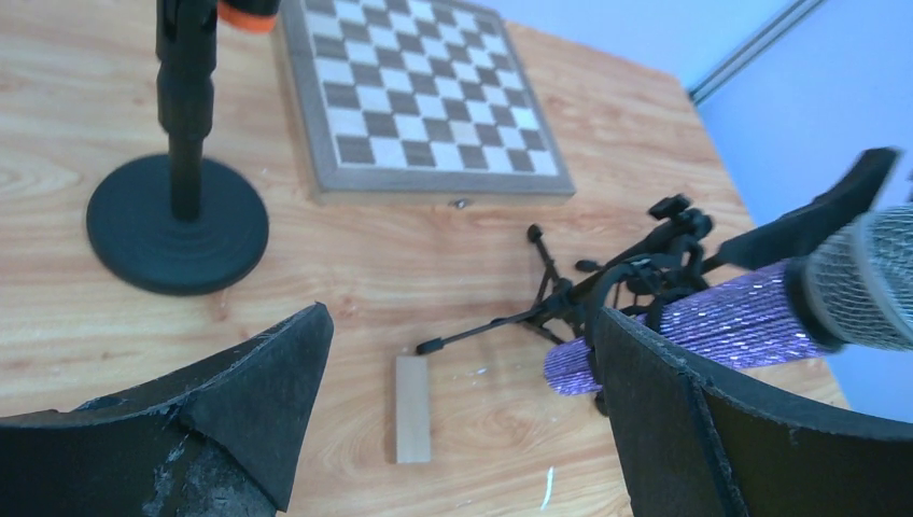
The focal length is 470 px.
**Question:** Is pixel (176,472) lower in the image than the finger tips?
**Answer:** yes

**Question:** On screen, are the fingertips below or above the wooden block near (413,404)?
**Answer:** above

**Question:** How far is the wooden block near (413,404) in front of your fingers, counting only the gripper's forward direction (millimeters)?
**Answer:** 53 millimeters

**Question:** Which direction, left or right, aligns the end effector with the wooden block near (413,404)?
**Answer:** left

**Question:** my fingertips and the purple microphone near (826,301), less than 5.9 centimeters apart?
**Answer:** no

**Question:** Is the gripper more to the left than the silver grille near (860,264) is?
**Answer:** yes

